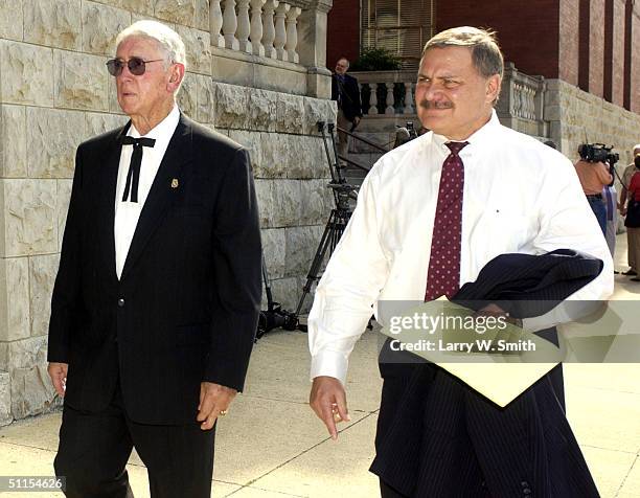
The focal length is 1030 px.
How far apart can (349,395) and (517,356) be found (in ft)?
15.0

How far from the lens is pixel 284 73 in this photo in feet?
36.0

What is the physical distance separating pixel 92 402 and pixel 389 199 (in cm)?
124

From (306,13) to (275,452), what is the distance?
6.72m

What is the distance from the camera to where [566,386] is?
7.95 metres

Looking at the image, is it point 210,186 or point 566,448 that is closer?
point 566,448

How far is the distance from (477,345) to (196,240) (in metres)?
1.14

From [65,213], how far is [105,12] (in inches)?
57.4

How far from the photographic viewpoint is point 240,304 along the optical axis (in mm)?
3588

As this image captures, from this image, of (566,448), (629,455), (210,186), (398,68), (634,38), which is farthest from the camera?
(634,38)

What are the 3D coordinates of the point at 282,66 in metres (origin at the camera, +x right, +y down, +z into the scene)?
(-0.39, -1.94, 10.88)

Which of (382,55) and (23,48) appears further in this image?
(382,55)

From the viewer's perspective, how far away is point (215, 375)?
11.6 feet

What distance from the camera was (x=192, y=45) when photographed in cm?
819

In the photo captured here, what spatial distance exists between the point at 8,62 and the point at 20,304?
4.89 ft

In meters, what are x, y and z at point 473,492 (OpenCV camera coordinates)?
(0.46, 0.74, 3.11)

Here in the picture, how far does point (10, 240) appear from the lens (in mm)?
6281

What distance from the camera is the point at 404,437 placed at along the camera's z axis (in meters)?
3.21

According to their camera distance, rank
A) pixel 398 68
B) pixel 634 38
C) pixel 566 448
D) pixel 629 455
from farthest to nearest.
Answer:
pixel 634 38
pixel 398 68
pixel 629 455
pixel 566 448

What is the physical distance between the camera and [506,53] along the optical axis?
24141 millimetres

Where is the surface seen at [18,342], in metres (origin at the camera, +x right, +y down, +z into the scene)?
(-1.87, 0.58, 6.34)

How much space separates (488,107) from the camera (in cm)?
339

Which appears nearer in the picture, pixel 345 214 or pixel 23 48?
pixel 23 48
